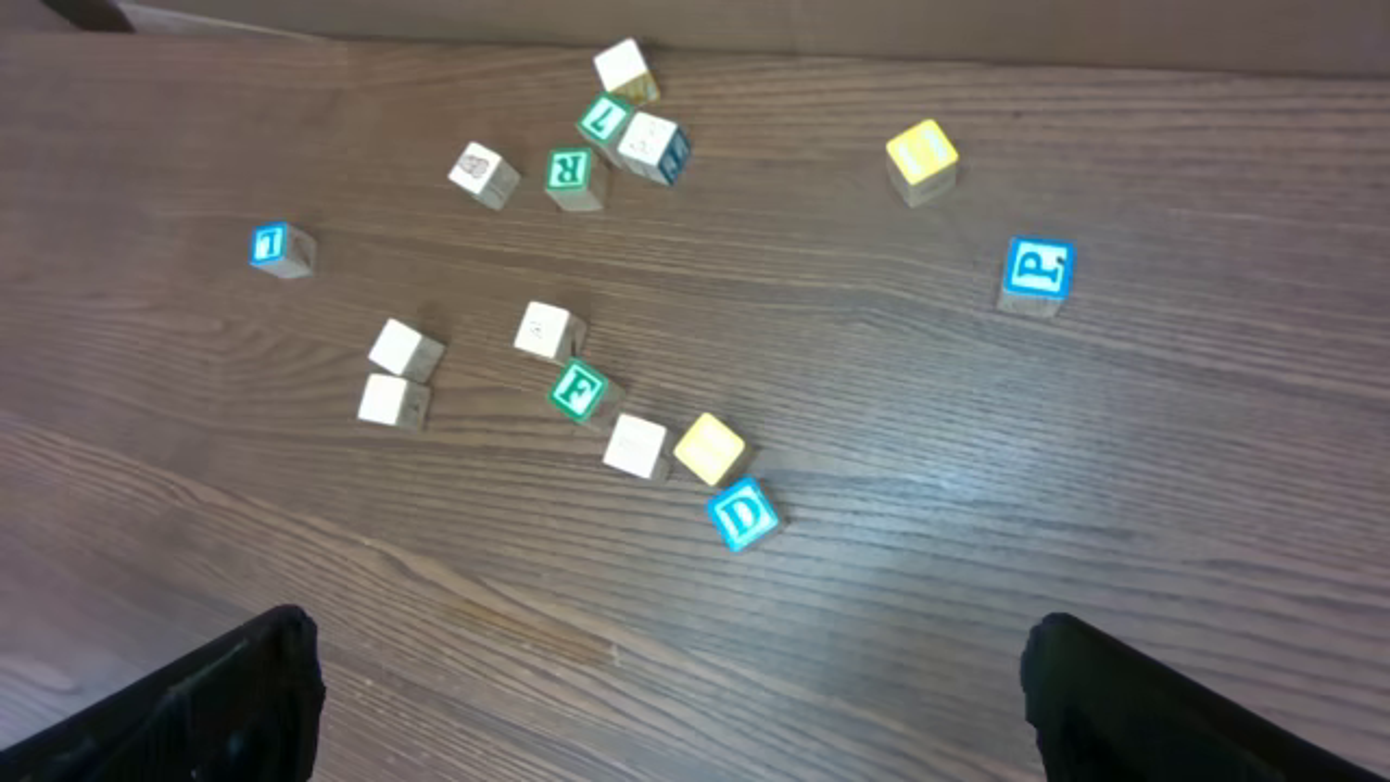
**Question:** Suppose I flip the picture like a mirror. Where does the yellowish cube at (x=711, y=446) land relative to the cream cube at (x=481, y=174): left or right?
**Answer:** Left.

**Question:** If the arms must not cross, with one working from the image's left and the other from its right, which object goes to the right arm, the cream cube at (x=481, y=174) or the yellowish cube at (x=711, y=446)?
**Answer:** The yellowish cube.

